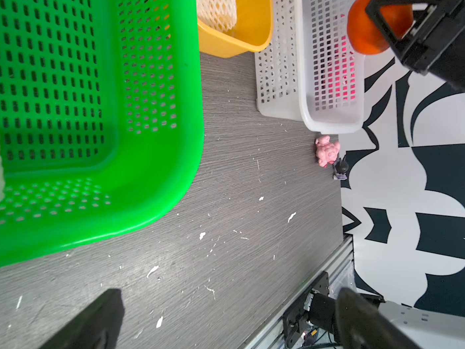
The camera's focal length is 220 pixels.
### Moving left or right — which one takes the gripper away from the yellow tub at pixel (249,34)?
left

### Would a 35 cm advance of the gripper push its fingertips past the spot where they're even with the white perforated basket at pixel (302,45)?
yes

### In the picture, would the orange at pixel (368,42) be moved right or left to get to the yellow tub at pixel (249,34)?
left

